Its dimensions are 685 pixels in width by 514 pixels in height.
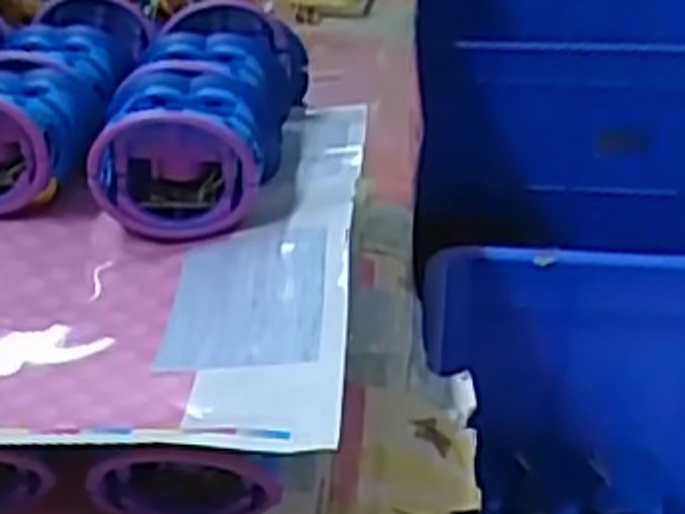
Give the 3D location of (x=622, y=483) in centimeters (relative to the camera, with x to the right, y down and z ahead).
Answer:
(23.8, 19.5, 103.2)

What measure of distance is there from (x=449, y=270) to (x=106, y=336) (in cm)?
52.5

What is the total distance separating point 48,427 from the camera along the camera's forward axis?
437 millimetres

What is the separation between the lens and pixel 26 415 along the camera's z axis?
447 millimetres

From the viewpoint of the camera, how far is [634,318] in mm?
1038

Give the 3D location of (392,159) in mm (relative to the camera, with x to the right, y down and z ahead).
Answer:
(35, -71, 870)

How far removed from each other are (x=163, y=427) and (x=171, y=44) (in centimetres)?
31.7

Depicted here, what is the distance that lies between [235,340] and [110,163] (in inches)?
5.39

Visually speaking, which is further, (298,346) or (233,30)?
(233,30)

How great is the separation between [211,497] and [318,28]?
817 mm

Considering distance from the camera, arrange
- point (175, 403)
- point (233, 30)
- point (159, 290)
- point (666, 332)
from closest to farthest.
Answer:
point (175, 403)
point (159, 290)
point (233, 30)
point (666, 332)

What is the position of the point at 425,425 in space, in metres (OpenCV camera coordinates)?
(0.040, 0.083, 0.581)

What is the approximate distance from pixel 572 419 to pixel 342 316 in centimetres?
57.0

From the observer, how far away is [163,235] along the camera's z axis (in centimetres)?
58.3

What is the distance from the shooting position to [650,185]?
65.12 inches

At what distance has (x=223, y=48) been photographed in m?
0.68

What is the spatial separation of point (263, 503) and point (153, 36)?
33.9 centimetres

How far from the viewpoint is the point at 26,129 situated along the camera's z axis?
561mm

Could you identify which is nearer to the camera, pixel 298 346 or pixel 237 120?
pixel 298 346

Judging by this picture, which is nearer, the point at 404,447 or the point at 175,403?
the point at 175,403

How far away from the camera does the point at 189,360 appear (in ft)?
1.58

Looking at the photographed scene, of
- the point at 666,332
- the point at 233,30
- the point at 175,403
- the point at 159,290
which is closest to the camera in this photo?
the point at 175,403

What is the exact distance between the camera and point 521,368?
1013 mm
